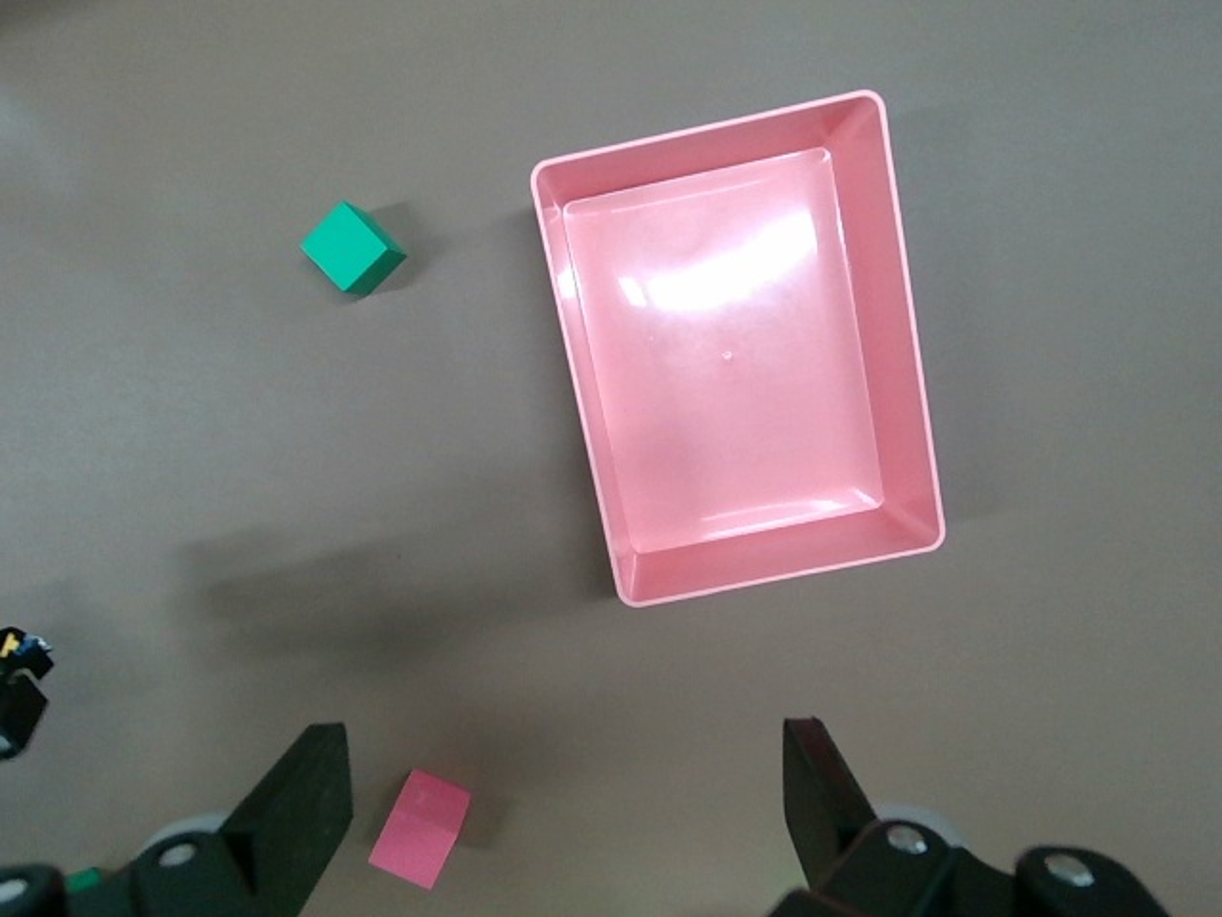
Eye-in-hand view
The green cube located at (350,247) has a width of 63 mm.
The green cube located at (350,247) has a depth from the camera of 559 mm.
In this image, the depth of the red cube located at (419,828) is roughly 630 mm.
